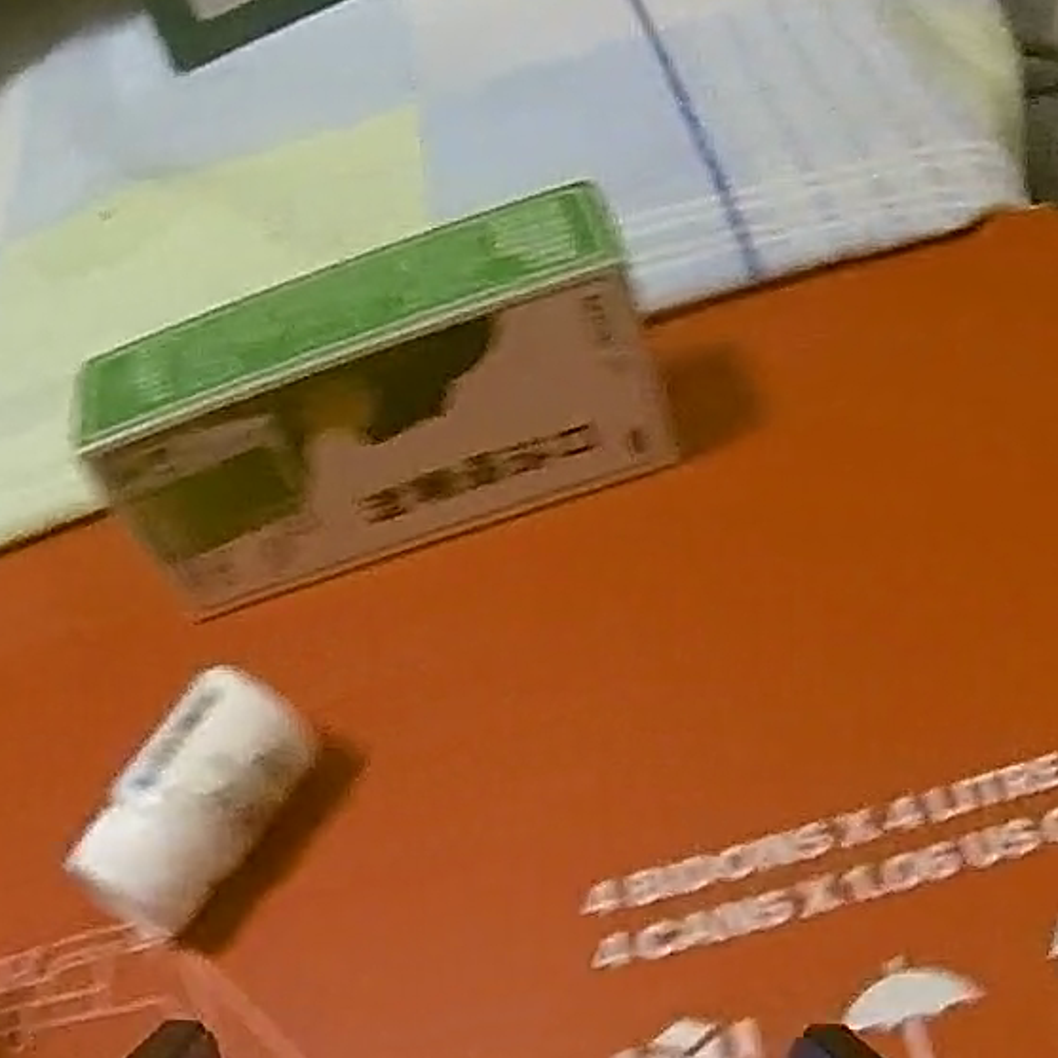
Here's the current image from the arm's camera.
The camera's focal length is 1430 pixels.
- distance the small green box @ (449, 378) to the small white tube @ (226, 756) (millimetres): 85
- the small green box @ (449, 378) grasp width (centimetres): 6.1
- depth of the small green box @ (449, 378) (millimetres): 273
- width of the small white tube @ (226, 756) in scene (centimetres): 2.7
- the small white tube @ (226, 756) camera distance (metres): 0.256
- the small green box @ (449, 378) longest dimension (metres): 0.113
